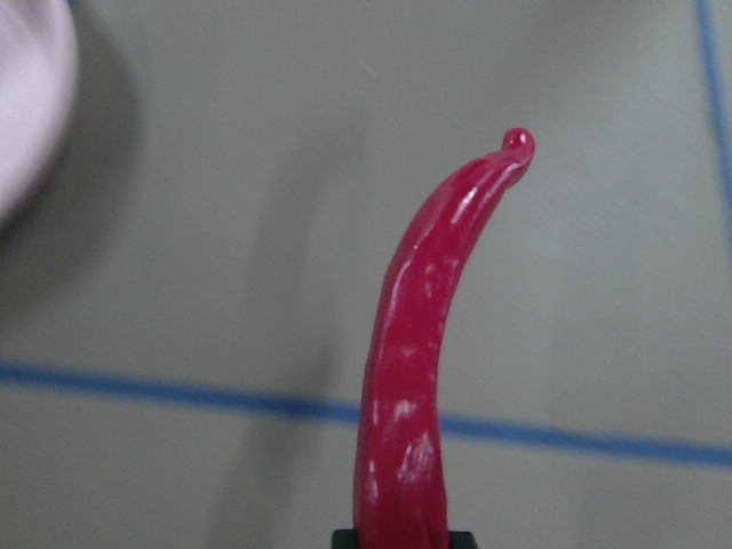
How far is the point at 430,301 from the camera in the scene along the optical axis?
0.139 metres

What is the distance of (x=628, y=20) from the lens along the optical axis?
1.116ft

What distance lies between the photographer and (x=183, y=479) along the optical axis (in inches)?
9.83

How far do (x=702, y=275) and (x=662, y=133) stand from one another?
0.089 metres

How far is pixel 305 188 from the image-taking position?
0.974 ft

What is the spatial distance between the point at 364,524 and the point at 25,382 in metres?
0.219

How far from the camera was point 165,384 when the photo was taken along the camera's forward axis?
263 mm

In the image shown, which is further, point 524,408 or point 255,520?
point 524,408

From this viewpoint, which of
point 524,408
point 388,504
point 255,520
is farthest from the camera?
point 524,408

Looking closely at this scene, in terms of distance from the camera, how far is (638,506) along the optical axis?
25.6 cm

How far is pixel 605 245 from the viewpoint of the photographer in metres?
0.294

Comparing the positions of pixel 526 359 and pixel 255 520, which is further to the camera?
pixel 526 359

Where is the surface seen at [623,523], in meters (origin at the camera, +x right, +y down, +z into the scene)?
(0.123, 0.117, 0.253)

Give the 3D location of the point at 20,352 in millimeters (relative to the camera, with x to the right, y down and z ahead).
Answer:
(-173, 38, 265)

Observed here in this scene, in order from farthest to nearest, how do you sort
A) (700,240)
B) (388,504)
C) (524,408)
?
(700,240), (524,408), (388,504)

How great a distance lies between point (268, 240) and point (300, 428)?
0.100 m

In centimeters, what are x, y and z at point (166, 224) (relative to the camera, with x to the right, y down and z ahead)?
(-10.8, -2.9, 28.8)

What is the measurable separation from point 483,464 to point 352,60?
241mm

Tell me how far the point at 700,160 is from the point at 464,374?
193 mm

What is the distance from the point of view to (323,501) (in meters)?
0.249

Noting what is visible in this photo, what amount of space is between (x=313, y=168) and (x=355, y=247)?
0.173ft

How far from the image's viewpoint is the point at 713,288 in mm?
289
